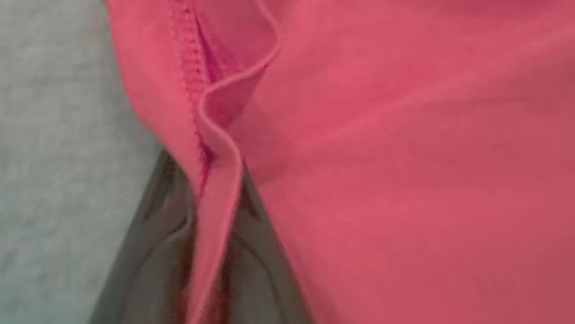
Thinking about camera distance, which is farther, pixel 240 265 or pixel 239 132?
pixel 239 132

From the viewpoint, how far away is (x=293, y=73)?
0.111 metres

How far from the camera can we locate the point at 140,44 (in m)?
0.088

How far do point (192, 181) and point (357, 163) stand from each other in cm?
4.0

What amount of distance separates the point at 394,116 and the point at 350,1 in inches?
1.32

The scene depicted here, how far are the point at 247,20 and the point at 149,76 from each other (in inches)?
1.04

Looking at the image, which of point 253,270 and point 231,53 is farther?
point 231,53

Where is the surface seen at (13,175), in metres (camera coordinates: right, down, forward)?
(-0.056, 0.003, 0.086)

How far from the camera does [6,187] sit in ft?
0.278

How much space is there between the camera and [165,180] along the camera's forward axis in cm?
8.4

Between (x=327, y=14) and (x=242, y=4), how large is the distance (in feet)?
0.095

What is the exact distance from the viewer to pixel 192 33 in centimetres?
9.3

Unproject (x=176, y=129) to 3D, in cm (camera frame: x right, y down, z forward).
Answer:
(-2.1, -0.6, 8.6)

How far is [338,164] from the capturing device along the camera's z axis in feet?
0.347

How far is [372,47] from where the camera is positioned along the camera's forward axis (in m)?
0.121

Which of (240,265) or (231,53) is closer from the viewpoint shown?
(240,265)

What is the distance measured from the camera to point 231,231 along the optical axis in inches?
3.07
